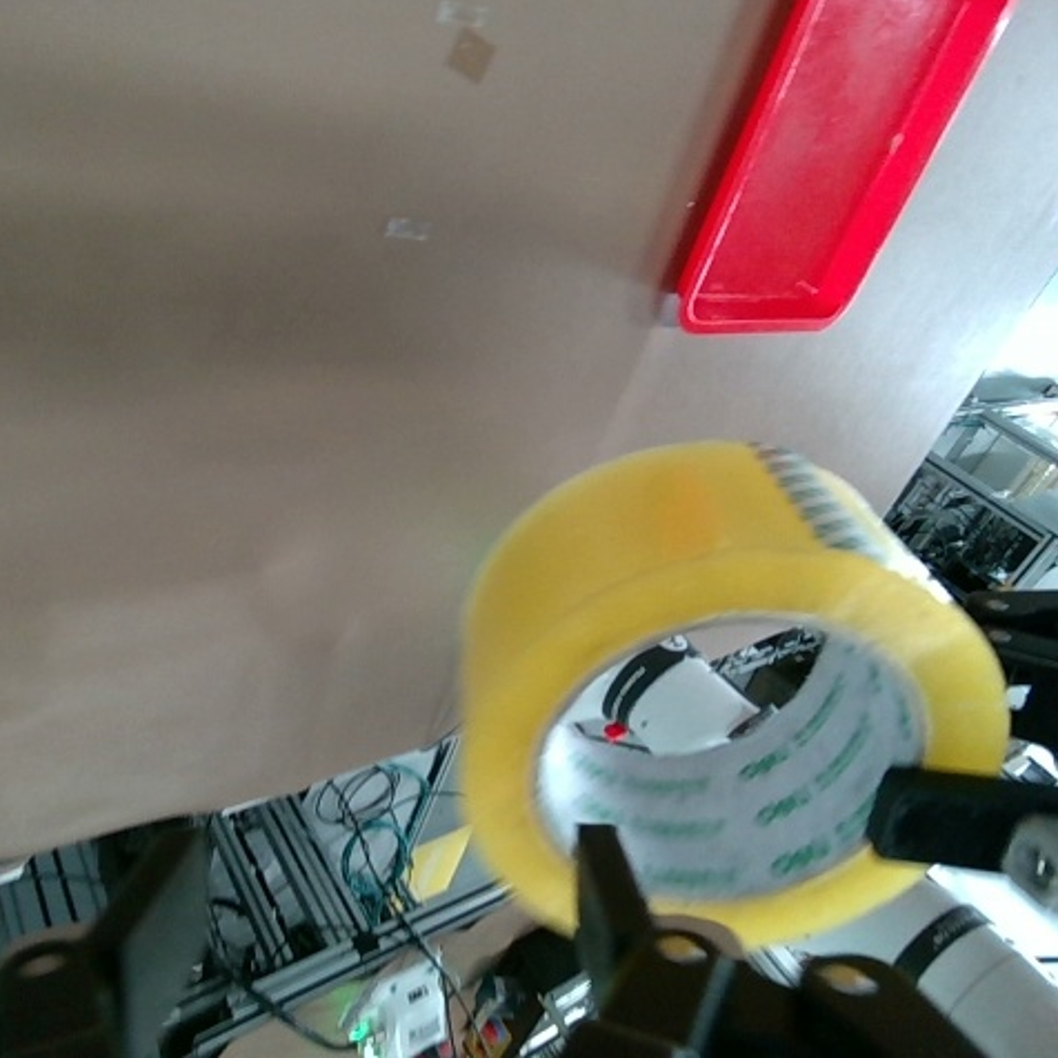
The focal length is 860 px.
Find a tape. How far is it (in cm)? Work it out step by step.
Location: (703, 536)
Opposite edges: (464, 688), (1002, 697)
Apparent size = √((1002 − 464)² + (697 − 688)²) = 538 px
True size ≈ 15.6 cm
Depth = focal length × true size ÷ apparent size = 860 × 15.6 ÷ 538 = 24.9 cm
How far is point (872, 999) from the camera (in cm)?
9.9
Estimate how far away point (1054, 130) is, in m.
0.992
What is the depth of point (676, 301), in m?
0.804
